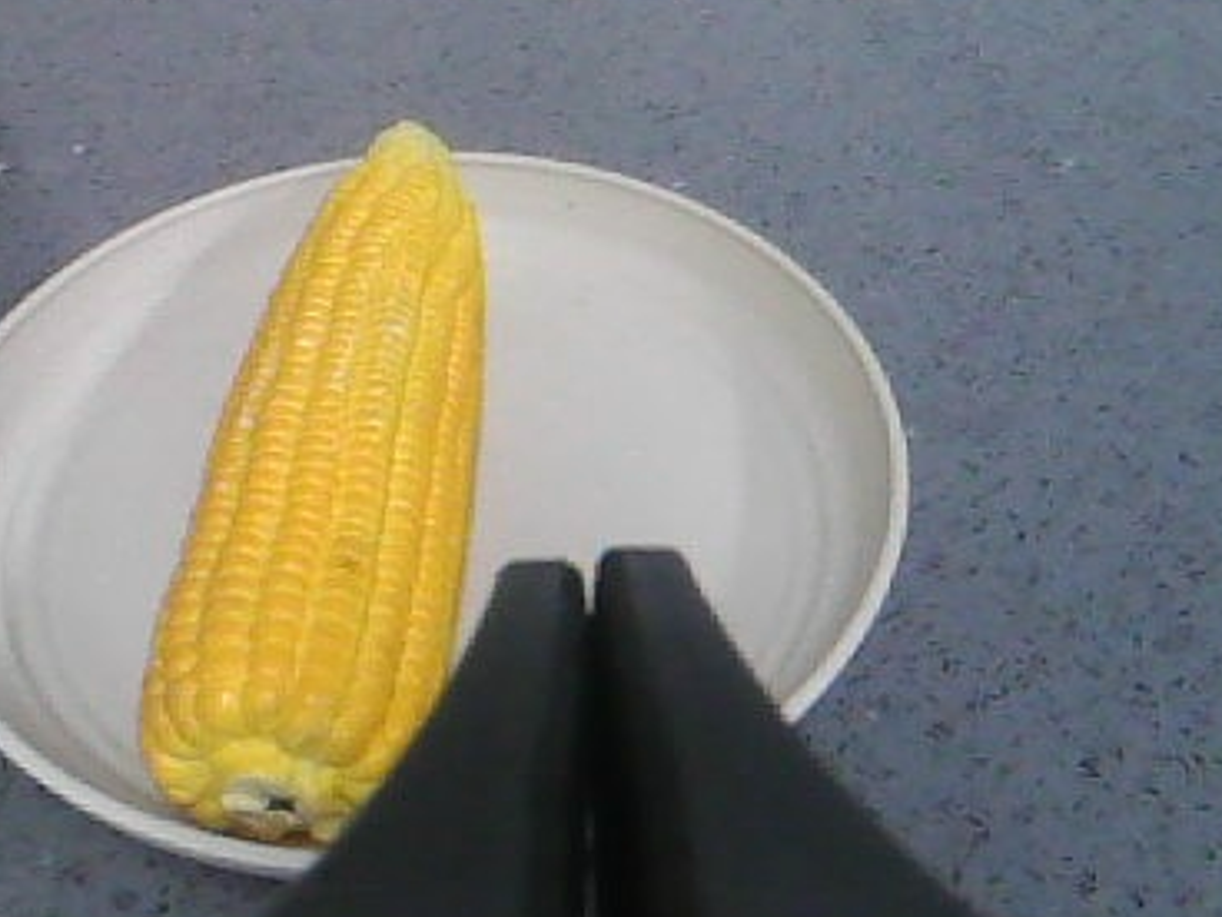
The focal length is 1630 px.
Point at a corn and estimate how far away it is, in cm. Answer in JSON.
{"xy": [307, 629], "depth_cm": 26.4}
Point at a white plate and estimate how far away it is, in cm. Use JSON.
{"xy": [692, 403], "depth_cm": 37.2}
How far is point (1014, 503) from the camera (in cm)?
35.6
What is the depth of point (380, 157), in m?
0.375
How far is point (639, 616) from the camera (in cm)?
10.3
